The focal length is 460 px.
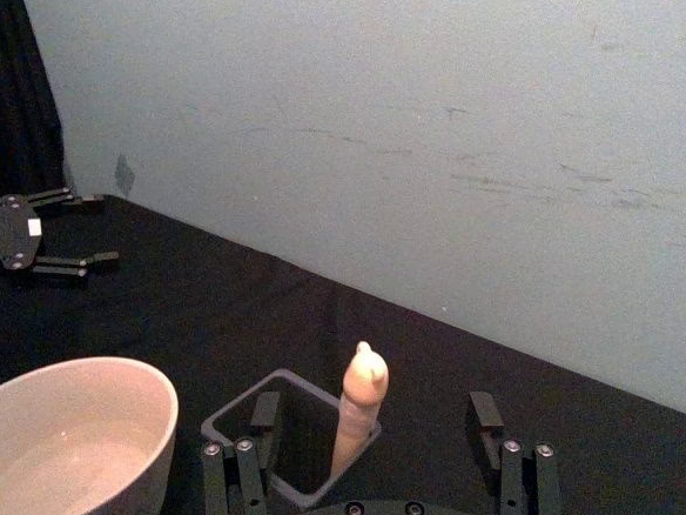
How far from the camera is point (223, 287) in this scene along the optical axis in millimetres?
554

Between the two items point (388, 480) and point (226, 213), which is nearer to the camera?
point (388, 480)

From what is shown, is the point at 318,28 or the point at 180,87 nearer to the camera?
the point at 318,28

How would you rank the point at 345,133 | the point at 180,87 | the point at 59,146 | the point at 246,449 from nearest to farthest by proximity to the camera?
the point at 246,449
the point at 345,133
the point at 180,87
the point at 59,146

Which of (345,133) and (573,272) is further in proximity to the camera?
(345,133)

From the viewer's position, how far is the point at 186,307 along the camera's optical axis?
1.696 feet

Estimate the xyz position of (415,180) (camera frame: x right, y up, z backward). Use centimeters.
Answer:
(7.3, 7.8, -46.8)

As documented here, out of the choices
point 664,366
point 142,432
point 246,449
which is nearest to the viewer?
point 246,449

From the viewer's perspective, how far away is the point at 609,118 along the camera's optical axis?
34.5 centimetres

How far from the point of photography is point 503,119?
39.5 centimetres

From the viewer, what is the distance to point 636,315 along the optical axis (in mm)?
382

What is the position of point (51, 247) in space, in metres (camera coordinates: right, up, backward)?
(-0.412, 0.014, -0.657)

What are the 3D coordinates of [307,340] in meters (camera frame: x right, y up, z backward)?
(-0.036, -0.083, -0.464)

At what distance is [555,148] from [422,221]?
0.148 metres

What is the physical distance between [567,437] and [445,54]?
1.101 ft

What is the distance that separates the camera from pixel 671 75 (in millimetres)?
314

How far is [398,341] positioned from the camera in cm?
46.4

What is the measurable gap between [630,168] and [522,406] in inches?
8.25

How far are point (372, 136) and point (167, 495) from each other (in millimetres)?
365

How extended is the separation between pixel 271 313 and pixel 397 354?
148mm

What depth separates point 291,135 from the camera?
551 millimetres

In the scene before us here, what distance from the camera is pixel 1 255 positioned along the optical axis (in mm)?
345

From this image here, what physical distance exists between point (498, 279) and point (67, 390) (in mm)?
371
